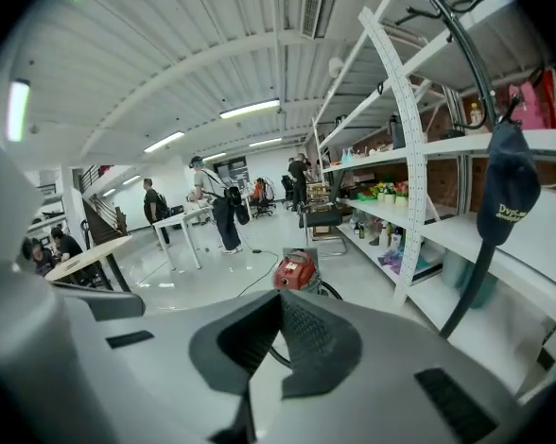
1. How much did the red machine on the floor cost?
The photo can't show its price.
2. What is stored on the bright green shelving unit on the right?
The shelving is white, not green; it holds assorted items.
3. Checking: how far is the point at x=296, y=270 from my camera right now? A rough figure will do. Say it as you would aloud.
three feet
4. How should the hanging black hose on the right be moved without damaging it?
Support it along its length and move it gently, without kinking it or yanking it.
